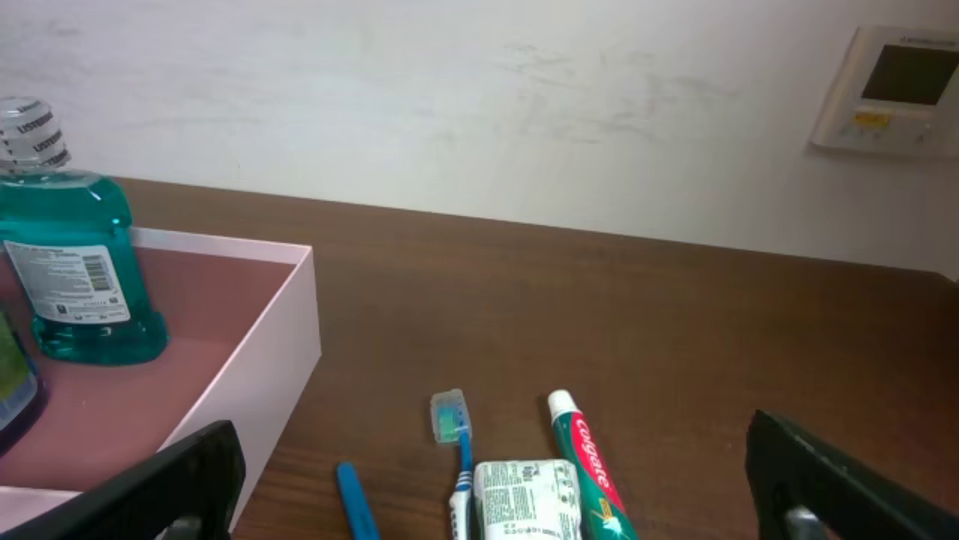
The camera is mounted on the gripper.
<question>which direction does the blue mouthwash bottle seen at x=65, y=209 need to be dragged to reach the red-and-green toothpaste tube, right or left?
Options: right | left</question>
<answer>right</answer>
<question>Is the blue mouthwash bottle down or up from the red-and-green toothpaste tube as it appears in the image?
Options: down | up</question>
<answer>up</answer>
<question>Does a forward translation of 10 in carry the gripper's fingertips past the point level with the red-and-green toothpaste tube?
Options: No | Yes</question>
<answer>Yes</answer>
